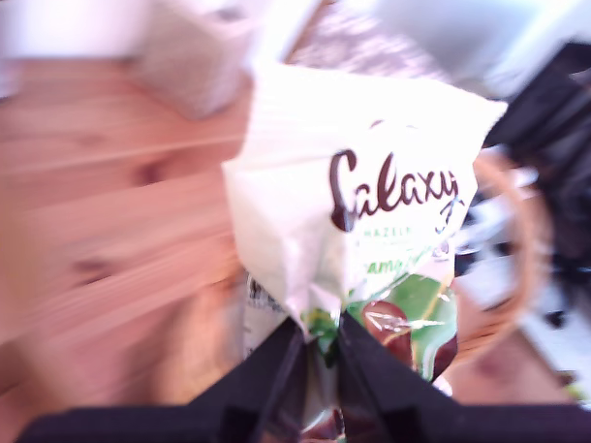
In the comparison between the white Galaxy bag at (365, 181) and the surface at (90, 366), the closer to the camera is the white Galaxy bag at (365, 181).
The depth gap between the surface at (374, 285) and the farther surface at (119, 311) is 247 mm.
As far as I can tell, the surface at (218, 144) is 590 mm from the camera.
